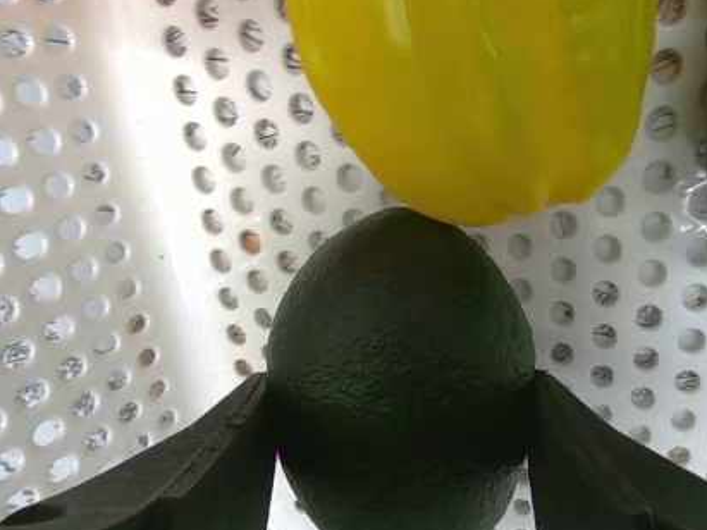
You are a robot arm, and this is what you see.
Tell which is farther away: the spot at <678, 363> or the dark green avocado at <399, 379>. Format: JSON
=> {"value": "spot at <678, 363>"}
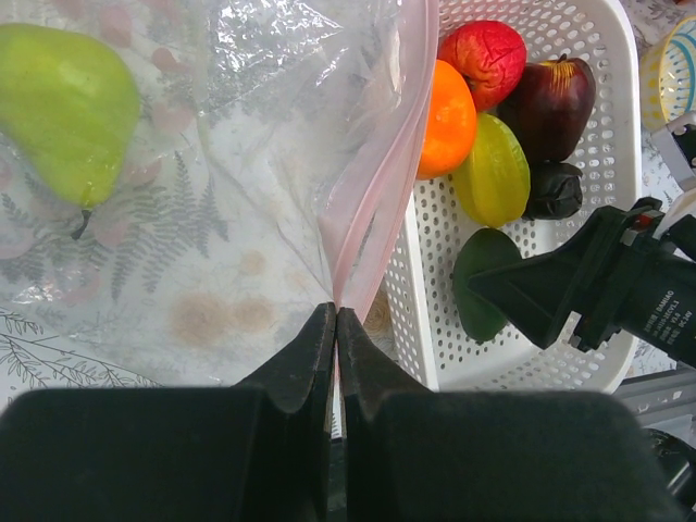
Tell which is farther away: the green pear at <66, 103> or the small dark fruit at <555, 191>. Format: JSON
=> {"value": "small dark fruit"}
